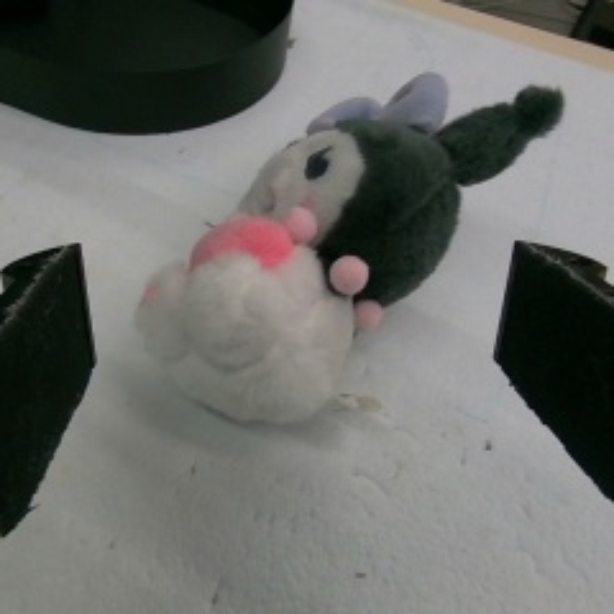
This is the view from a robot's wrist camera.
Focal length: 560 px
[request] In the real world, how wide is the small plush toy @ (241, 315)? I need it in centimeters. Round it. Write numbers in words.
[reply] five centimetres
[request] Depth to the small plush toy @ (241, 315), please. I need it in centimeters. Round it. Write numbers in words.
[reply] thirteen centimetres
